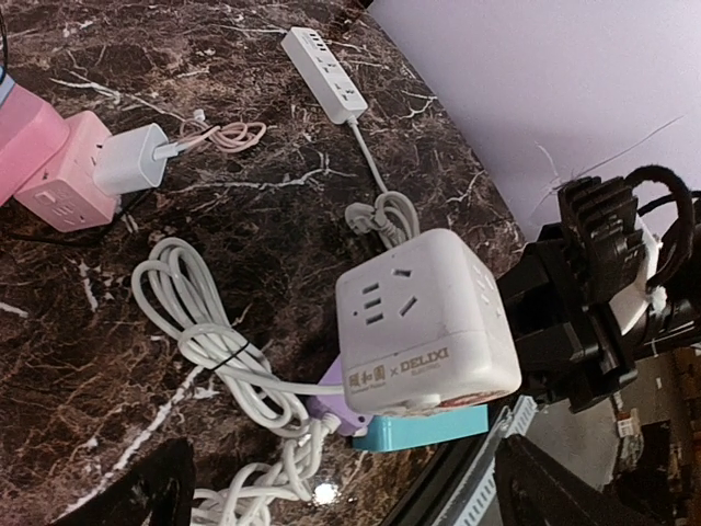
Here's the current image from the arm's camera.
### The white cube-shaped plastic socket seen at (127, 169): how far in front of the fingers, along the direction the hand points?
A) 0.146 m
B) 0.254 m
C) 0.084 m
A

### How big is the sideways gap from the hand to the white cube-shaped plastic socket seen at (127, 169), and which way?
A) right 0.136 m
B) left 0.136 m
B

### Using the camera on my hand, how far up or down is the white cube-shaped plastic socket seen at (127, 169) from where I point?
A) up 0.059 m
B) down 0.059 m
A

